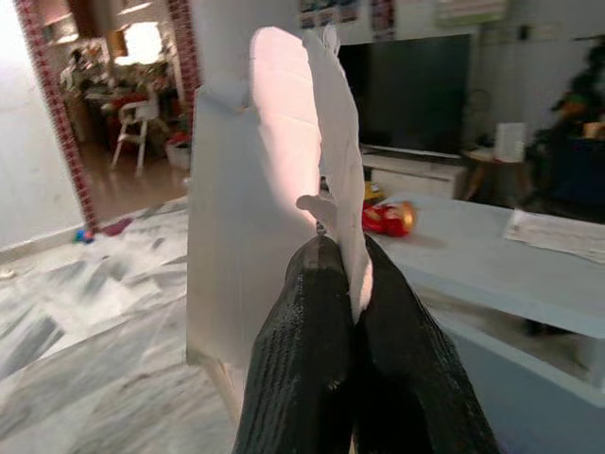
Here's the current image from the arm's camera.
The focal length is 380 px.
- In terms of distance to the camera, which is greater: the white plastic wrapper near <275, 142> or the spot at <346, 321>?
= white plastic wrapper near <275, 142>
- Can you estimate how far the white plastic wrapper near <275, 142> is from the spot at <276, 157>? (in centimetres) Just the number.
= 0.5
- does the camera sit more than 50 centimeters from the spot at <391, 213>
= yes
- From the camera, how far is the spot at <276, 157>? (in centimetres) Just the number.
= 12.2
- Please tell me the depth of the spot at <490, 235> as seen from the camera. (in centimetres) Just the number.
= 102.5
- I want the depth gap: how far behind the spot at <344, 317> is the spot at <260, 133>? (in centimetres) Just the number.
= 6.3
